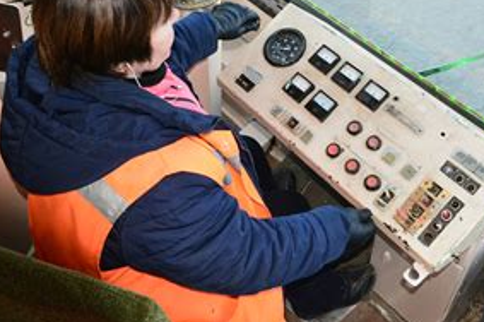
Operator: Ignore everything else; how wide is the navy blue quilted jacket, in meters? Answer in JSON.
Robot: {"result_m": 0.50}
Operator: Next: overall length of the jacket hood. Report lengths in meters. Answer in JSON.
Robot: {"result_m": 0.43}
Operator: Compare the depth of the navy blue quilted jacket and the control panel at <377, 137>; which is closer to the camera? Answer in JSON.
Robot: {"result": "navy blue quilted jacket"}
